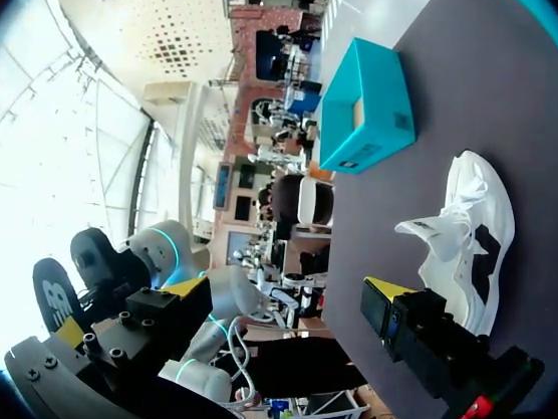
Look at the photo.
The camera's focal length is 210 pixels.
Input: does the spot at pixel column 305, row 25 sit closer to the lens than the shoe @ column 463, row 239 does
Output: No
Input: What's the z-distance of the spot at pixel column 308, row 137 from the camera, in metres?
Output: Its depth is about 4.741 metres.
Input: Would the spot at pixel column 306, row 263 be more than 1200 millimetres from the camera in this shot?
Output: Yes
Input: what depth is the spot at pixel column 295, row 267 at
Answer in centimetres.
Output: Estimated at 255.7 centimetres.
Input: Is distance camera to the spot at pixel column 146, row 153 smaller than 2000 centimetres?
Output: Yes
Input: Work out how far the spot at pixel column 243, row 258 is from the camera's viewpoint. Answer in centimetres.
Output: That's 448.2 centimetres.
